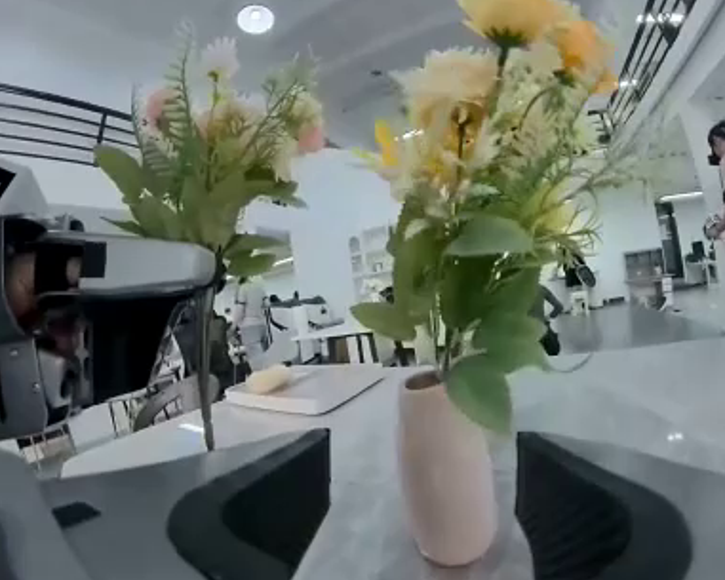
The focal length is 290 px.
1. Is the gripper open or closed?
The gripper is open.
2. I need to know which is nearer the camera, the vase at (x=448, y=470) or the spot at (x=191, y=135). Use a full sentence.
Of the vase at (x=448, y=470) and the spot at (x=191, y=135), the camera is closer to the vase at (x=448, y=470).
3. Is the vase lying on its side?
No, the vase is standing upright.
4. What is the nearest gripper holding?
Nothing
